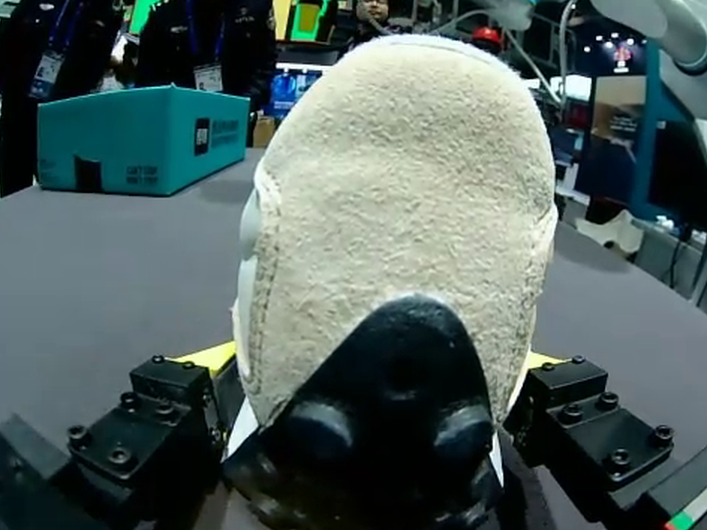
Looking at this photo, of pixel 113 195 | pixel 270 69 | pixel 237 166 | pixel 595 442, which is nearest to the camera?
pixel 595 442

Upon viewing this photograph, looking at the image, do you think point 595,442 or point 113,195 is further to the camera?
point 113,195

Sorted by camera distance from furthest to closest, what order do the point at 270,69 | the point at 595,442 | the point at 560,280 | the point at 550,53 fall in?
1. the point at 550,53
2. the point at 270,69
3. the point at 560,280
4. the point at 595,442

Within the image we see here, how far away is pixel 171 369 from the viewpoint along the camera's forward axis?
7.3 cm

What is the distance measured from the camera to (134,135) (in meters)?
0.309

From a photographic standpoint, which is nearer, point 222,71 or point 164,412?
point 164,412

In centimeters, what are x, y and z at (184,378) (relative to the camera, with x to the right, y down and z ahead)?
(-4.3, 3.0, 6.9)

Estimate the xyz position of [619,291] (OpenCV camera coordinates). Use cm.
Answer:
(26.0, 3.4, 23.2)

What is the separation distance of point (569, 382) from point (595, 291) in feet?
0.785

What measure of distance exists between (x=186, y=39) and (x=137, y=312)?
108.3 cm

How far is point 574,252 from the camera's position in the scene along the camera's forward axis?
32.7 centimetres

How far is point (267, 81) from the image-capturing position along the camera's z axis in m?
1.023

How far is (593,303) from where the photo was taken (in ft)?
0.692

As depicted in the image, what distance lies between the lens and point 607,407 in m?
0.053

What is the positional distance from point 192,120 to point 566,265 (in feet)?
1.670

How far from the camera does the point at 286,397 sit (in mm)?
59

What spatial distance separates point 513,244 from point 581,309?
214 millimetres

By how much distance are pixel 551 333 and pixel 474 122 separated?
178 millimetres

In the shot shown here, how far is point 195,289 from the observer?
184 millimetres

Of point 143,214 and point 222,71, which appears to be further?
point 222,71

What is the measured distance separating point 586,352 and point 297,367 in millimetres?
185

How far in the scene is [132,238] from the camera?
0.233 metres

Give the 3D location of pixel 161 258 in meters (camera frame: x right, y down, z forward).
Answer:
(-0.149, -0.002, 0.212)
